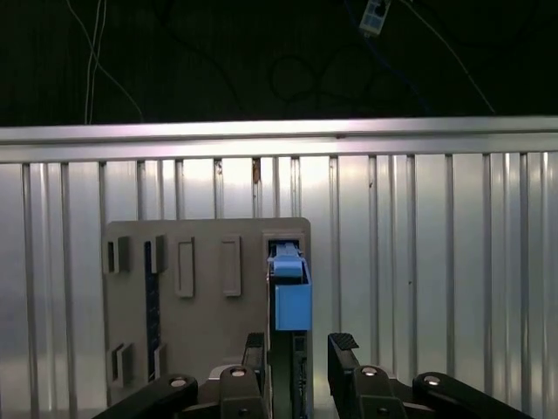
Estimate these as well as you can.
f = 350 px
Input: Find the distance between the surface at (84, 393) and the grey holder at (200, 262). Spell it out.
Output: seven inches
Input: Find the distance between the surface at (81, 382) and the disk at (291, 301). Spell it out.
Output: twelve inches
Input: Find the distance between the surface at (437, 95) and the surface at (493, 63). Spell it out.
Output: nine inches
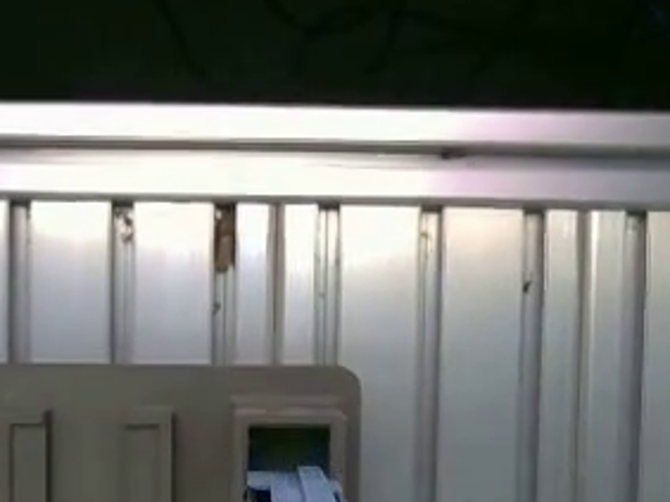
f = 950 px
Input: Find the distance between the surface at (528, 170) and the surface at (538, 82). Spell it out.
Output: thirty-six inches
Input: Find the distance between the surface at (293, 286) and the surface at (609, 441). Spell it out.
Output: five inches
Input: Find the distance between the surface at (561, 239) and the surface at (141, 455). Spell it out.
Output: seven inches
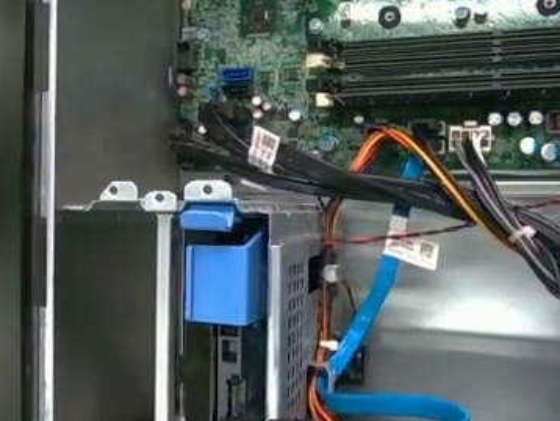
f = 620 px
Input: Find the distance between the surface at (210, 14) and the surface at (354, 274). Spell it out.
Output: seven inches
Input: Find the distance between the surface at (391, 310) and the surface at (11, 371). Spell it out.
Output: eight inches
Input: Find the distance between the surface at (75, 230) and the surface at (470, 381). Spell it out.
Output: nine inches
